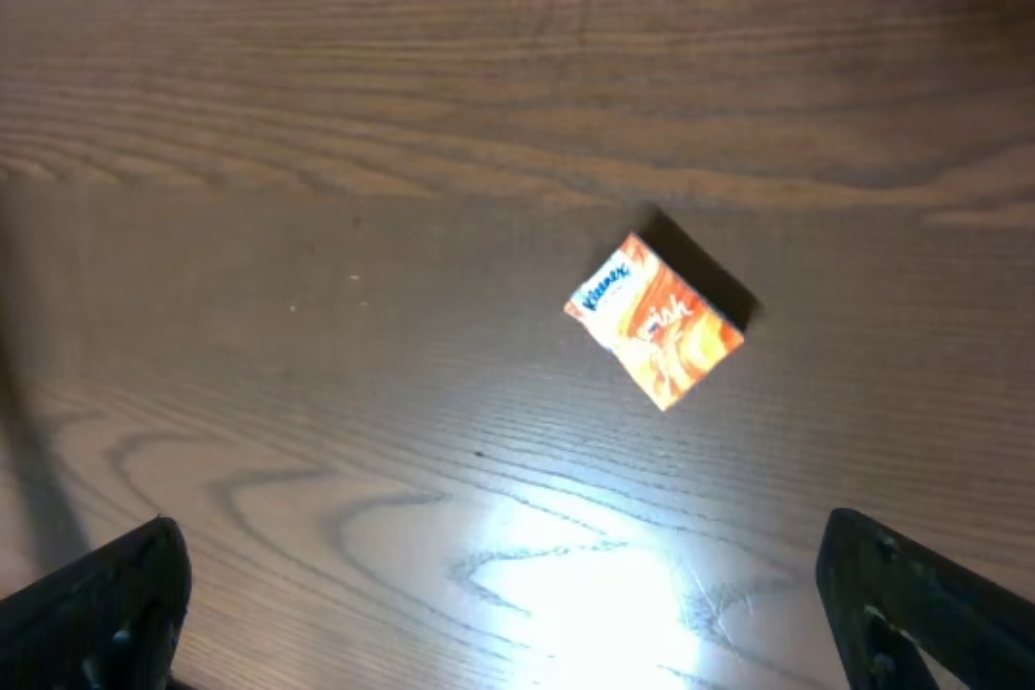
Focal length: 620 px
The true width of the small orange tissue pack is 47 millimeters.
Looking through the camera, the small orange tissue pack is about 295 millimeters away.
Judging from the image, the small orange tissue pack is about 69 millimeters long.
